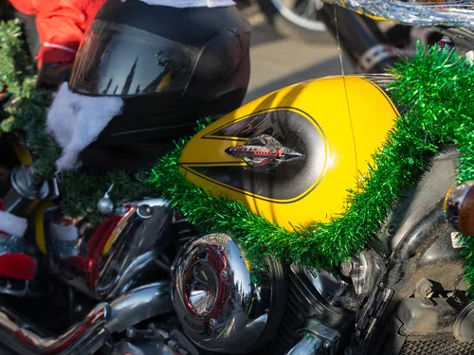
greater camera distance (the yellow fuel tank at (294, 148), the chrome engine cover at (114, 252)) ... chrome engine cover
